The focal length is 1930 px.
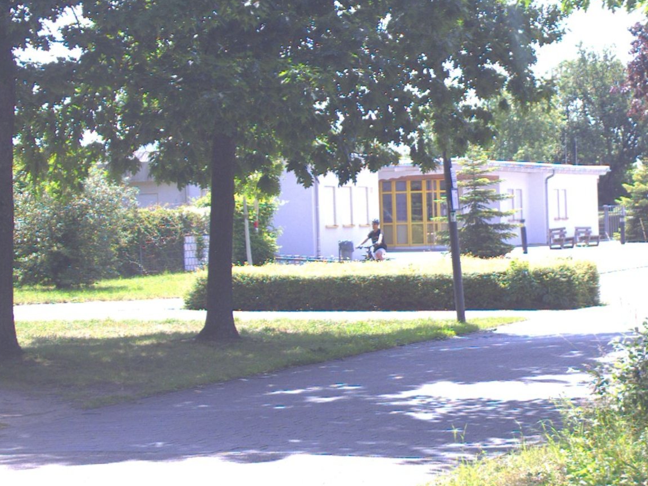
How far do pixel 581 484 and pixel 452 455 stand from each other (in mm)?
3175

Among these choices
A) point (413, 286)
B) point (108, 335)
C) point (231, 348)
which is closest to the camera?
point (231, 348)

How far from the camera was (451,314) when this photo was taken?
1203 inches

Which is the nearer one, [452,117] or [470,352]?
[470,352]

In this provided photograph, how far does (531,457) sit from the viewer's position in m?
12.3

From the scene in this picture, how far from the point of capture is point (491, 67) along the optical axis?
84.7 ft

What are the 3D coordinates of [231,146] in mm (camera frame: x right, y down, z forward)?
(-1236, -1281, 25884)

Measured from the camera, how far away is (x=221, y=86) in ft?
71.0

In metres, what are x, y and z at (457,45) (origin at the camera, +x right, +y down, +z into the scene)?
(1.62, -2.39, 23.45)

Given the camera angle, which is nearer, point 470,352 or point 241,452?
point 241,452

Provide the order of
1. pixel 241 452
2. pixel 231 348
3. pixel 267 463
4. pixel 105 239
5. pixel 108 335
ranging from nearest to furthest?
pixel 267 463, pixel 241 452, pixel 231 348, pixel 108 335, pixel 105 239

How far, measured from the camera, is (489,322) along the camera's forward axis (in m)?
28.5

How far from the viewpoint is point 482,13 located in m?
22.4

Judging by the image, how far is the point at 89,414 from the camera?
706 inches

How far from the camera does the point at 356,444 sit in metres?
14.8

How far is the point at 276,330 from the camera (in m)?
28.6

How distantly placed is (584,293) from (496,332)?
6190mm

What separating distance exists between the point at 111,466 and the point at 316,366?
8968mm

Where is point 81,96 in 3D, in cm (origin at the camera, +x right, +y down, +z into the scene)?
(-332, -200, 2645)

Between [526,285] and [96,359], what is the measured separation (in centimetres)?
1217

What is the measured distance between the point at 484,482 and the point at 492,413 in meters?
5.64

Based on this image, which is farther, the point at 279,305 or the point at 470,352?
the point at 279,305

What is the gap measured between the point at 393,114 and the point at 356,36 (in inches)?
45.7
